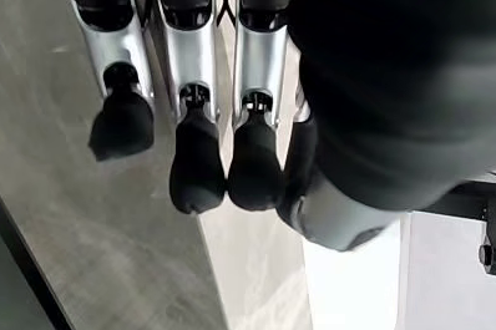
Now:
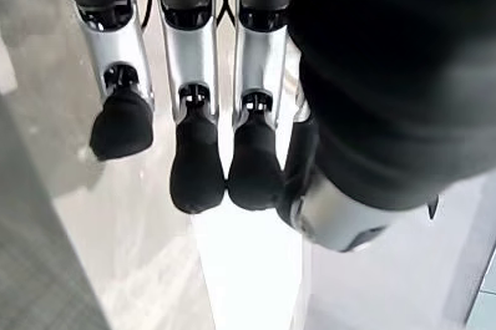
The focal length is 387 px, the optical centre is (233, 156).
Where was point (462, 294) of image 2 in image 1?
out of view
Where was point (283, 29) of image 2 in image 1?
on the gripper
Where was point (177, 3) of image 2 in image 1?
on the gripper
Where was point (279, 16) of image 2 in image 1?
on the gripper
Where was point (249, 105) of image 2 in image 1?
on the gripper
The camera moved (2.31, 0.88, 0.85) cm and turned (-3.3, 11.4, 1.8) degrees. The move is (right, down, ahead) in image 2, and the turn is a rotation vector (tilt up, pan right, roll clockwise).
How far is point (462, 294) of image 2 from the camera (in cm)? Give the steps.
Same point in image 1: out of view, so can't triangulate
Estimated depth: about 82.0 cm
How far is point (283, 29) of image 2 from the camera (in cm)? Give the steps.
Same point in image 1: it moves with the camera, so can't triangulate
Estimated depth: about 12.0 cm
